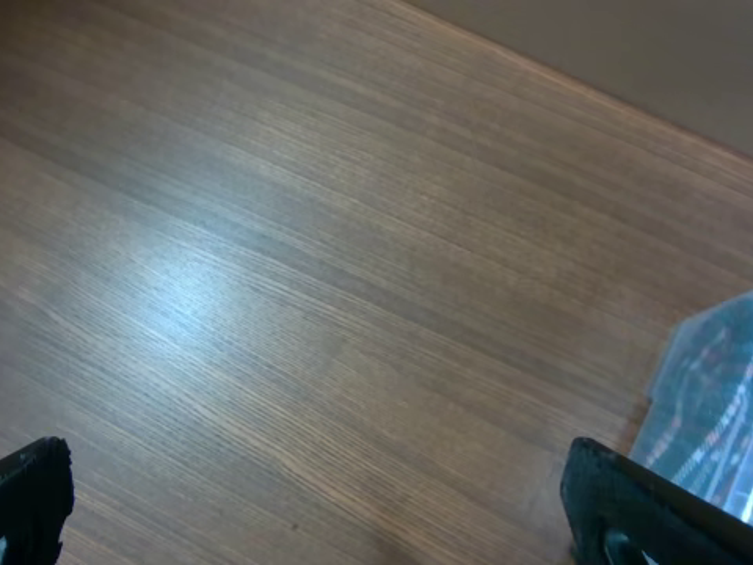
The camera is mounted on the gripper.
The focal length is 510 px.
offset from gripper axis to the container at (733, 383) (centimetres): 21.8 to the right, then 9.2 down
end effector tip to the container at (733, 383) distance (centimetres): 27.8
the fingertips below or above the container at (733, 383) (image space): below
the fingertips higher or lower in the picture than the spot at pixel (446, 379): lower
